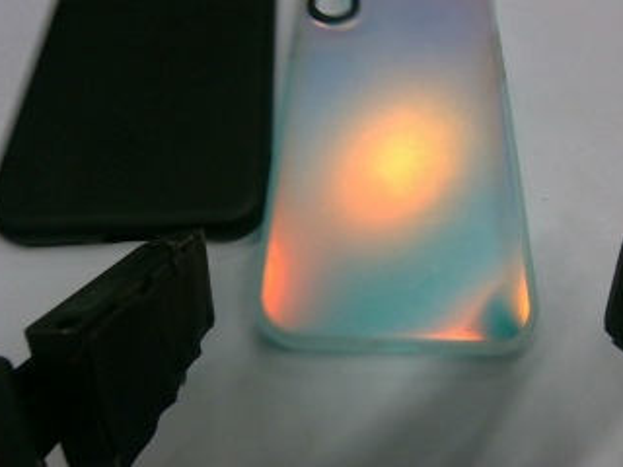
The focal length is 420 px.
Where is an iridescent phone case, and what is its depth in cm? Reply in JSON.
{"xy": [396, 275], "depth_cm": 12.3}
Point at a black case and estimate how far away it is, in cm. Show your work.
Pixel: (137, 162)
Edge pixels: (16, 122), (269, 122)
Apparent span = 269 - 16 = 253 px
Real span ≈ 7.4 cm
Distance from the camera = focal length · real span / apparent span = 420 · 7.4 / 253 = 12.3 cm
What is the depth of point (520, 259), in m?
0.13
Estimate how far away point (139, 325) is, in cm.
6.7
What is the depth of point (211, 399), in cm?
10.7
